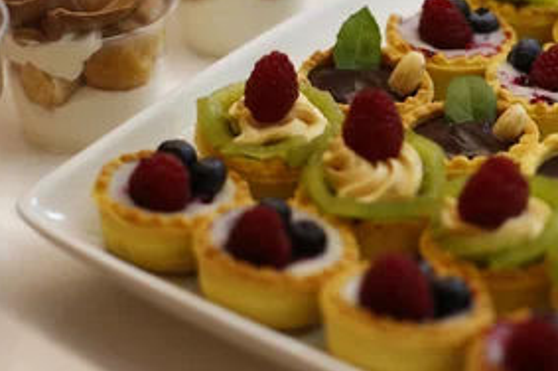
[request] What's the camera's distance to the round tart with white cream at pixel x=405, y=320? Roughly is fine. Tell me briefly.
[reply] 545mm.
[request] Estimate the distance from the camera to the kiwi slice at pixel x=383, y=208. Roughly is fine. Answer in a sentence.
[reply] The depth is 592mm.
[request] Say the depth of point x=438, y=340. Roughly is fine. Tell me briefly.
[reply] Approximately 541mm.
